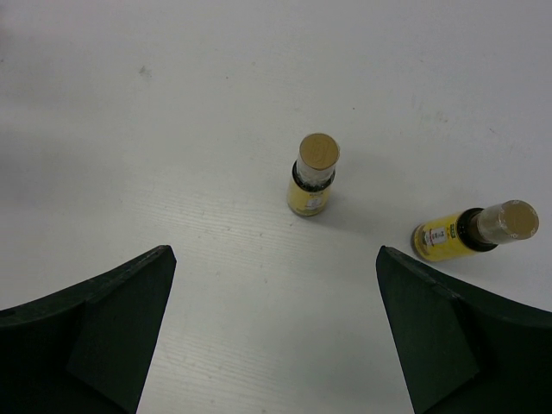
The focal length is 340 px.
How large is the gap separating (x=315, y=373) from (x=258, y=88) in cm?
33.4

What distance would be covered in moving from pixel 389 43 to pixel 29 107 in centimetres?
46.5

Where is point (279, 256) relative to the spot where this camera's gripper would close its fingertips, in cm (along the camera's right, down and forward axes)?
(0.8, 3.5, 22.7)

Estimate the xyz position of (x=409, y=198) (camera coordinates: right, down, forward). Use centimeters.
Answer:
(15.5, -0.8, 38.6)

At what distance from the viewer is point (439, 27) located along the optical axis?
0.434 meters

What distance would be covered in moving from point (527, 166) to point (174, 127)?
0.419 metres

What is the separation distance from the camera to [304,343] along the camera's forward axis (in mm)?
356

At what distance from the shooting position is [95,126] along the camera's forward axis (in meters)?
0.418

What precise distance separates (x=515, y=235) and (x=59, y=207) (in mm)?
449

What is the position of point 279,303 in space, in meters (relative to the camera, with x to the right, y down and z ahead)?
(0.006, 0.105, 0.366)

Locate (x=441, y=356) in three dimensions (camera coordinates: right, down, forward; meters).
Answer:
(0.045, 0.040, 0.089)

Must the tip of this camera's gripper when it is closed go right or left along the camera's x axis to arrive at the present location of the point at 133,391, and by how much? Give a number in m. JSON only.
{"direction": "left", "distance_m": 0.045}

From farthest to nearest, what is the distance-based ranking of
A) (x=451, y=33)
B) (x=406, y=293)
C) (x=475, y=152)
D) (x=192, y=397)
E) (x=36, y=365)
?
(x=451, y=33) → (x=475, y=152) → (x=192, y=397) → (x=406, y=293) → (x=36, y=365)

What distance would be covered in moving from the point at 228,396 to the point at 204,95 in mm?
344

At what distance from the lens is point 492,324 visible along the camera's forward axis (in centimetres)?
6.7

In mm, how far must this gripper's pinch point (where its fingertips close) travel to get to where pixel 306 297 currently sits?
234

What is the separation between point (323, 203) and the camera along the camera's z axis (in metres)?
0.345

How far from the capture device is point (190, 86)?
425 millimetres

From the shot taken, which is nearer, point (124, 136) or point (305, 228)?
point (305, 228)

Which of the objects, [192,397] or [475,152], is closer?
[192,397]

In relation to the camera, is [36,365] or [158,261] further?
[158,261]

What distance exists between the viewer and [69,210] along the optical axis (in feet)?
1.297

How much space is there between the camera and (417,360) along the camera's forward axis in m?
0.104

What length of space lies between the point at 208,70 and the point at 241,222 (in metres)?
0.202

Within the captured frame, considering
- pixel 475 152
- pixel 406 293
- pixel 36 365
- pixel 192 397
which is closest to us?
pixel 36 365

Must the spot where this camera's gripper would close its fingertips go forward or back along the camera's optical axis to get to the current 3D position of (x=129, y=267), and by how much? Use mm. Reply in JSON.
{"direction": "back", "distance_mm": 34}

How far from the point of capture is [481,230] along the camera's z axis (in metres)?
0.248
